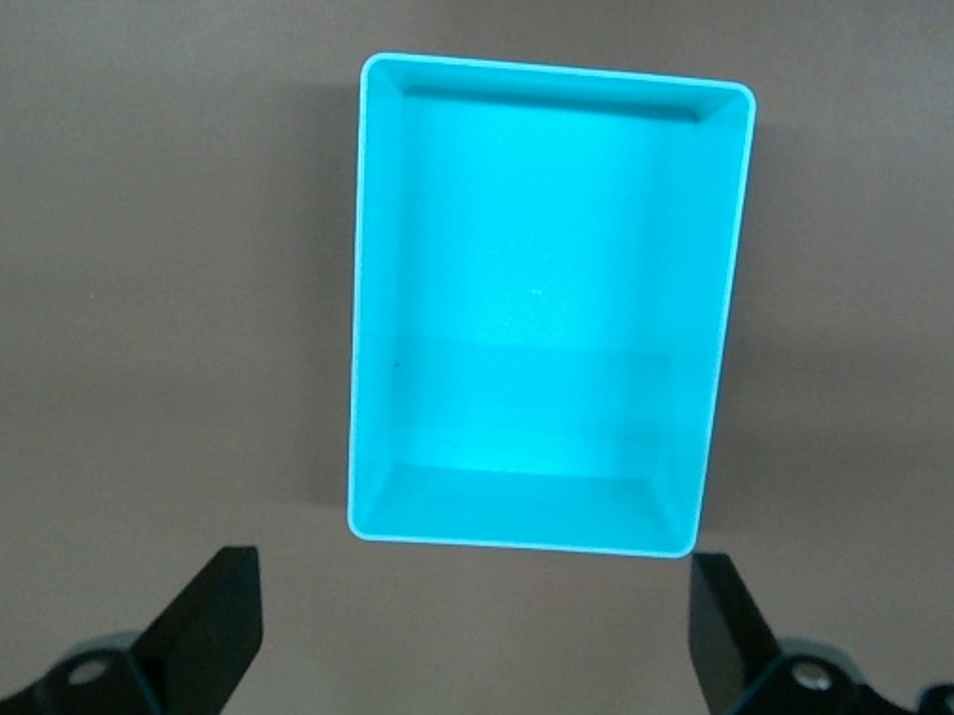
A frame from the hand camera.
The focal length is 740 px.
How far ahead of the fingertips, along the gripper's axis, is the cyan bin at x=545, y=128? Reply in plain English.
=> Projected onto the approach axis, the distance from the fingertips to the cyan bin at x=545, y=128 comes to 40.0cm.
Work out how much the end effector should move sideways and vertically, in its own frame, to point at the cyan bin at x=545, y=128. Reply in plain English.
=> Aligning the claw with the cyan bin at x=545, y=128 in the gripper's frame takes 2.6cm right and 14.3cm up.
